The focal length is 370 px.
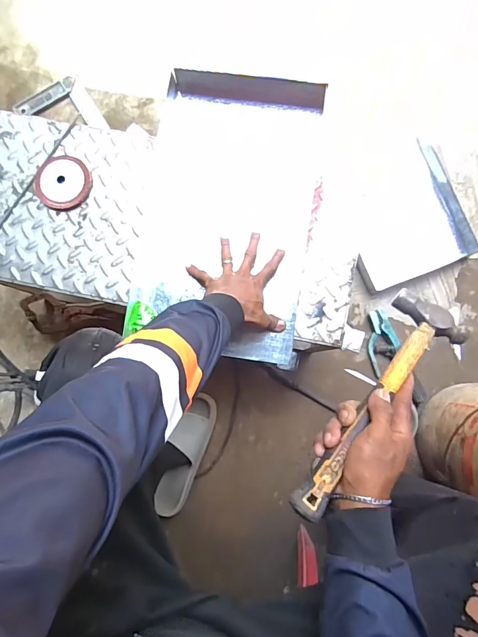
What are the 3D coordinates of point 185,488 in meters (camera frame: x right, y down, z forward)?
(-0.119, 0.376, 0.826)

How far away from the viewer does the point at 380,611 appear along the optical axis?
1.058 feet

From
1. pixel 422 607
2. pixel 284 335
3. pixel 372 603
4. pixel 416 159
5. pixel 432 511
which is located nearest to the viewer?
pixel 372 603

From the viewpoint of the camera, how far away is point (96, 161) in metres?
0.65

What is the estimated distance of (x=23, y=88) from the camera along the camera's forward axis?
3.312ft

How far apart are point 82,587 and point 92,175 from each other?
590 millimetres

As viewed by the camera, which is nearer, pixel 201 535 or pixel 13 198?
pixel 13 198

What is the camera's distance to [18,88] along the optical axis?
1.01 m

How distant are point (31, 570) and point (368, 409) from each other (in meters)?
0.34

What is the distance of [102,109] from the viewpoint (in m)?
1.00

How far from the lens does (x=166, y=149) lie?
64.9 cm

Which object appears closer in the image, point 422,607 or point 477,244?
point 422,607

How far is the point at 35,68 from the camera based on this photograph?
1.01m

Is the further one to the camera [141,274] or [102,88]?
[102,88]

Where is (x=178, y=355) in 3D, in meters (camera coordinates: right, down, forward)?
(-0.058, 0.036, 0.358)

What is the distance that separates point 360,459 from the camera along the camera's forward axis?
1.224 feet

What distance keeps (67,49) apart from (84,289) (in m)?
0.81

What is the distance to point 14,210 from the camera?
2.132ft

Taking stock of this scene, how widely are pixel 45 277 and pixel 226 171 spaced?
0.36 meters

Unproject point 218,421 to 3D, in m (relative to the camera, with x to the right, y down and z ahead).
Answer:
(-0.049, 0.242, 0.877)

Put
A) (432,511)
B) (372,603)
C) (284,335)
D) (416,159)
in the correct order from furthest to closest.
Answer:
(416,159)
(284,335)
(432,511)
(372,603)

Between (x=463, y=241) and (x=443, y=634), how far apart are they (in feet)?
2.68

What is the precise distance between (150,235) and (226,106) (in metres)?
0.26
